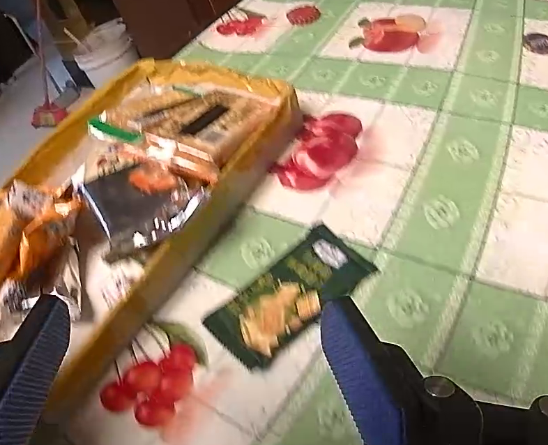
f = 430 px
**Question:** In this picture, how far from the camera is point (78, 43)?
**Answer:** Close to 184.8cm.

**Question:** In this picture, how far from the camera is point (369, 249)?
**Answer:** Close to 25.3cm.

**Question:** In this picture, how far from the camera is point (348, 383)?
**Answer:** Close to 9.9cm.

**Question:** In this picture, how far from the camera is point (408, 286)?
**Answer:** Close to 23.1cm.

